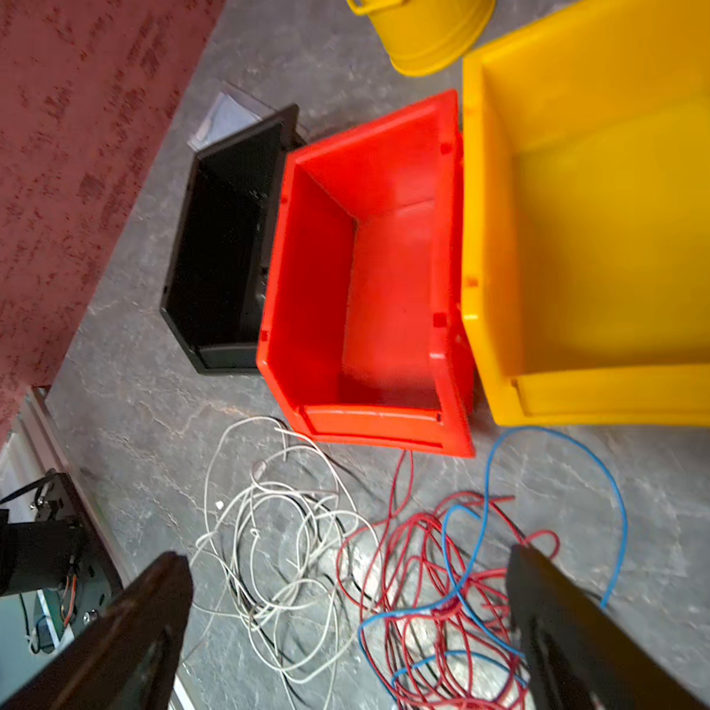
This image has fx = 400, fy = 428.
- what move, relative to the hand itself, reaches the yellow bin seen at (x=675, y=238)
Give it in centimeters.
- right 17 centimetres, up 4 centimetres and forward 15 centimetres
- How far the fingers are from the black bin seen at (x=213, y=297) (centimeters)?
- approximately 30 centimetres
- Is it a move to the right to line the TCP up with the rigid red bin seen at (x=363, y=361)? True or false?
- true
